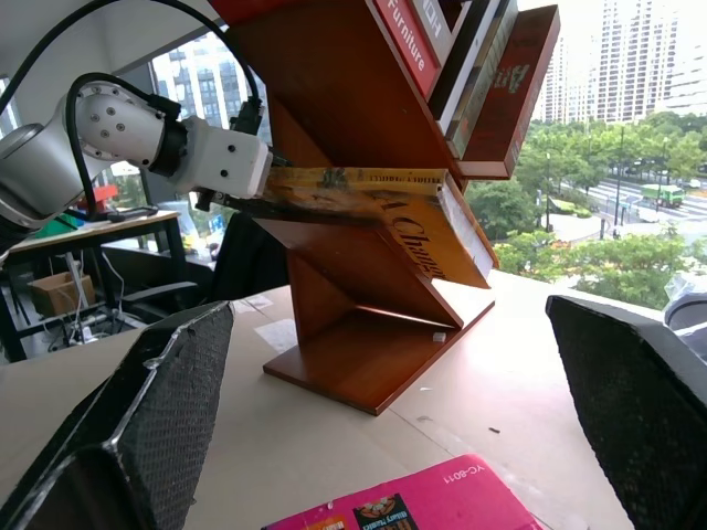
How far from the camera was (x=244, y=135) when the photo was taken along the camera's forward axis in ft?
1.06

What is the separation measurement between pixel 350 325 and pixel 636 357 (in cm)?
50.0

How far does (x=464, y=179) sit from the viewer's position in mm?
487

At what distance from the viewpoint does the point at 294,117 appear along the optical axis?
475 millimetres

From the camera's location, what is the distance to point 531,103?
1.537 feet

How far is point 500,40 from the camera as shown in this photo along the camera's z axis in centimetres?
47.5

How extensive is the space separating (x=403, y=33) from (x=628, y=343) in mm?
351

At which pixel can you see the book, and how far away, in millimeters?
(376,200), 346 millimeters

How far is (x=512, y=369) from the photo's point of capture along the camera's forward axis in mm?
434

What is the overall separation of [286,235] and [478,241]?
0.20 meters

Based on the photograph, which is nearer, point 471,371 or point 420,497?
point 420,497

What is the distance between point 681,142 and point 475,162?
2.755ft

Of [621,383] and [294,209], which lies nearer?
[621,383]

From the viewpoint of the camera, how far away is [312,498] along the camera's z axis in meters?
0.31

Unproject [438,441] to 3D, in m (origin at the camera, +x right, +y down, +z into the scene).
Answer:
(0.073, 0.142, 0.351)

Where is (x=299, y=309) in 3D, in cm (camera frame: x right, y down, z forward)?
(-5.8, 5.5, 53.5)

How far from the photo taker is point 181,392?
0.234 ft

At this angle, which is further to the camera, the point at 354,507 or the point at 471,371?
the point at 471,371
